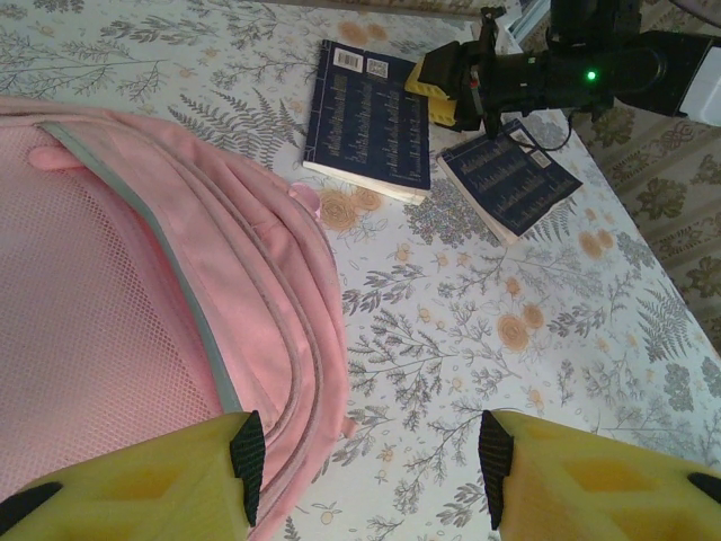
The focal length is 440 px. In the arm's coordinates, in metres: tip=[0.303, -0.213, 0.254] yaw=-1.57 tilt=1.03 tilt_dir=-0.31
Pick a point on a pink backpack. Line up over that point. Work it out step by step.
Pink backpack: pixel (112, 282)
Going straight down, the gripper lands at: (210, 486)
Offset right in the image ~ -0.073 m
Offset up in the image ~ 0.083 m
Image right, in the arm's axes = (cos(yaw), sin(yaw)) = (cos(-1.57), sin(-1.57)) = (0.001, -1.000)
Image up, in the arm's axes = (-sin(yaw), cos(yaw)) = (1.000, 0.001)
Move = offset right * image right + offset up * image up = -0.073 * (0.001, -1.000) + 0.083 * (1.000, 0.001) = (0.083, 0.073) m
Target = tip + move = (0.303, -0.213) + (0.083, 0.073) = (0.386, -0.140) m
Distance to move = sqrt(0.083**2 + 0.073**2) = 0.111 m
Lined up to begin with (within 0.02 m)? 0.111 >= 0.02, so no
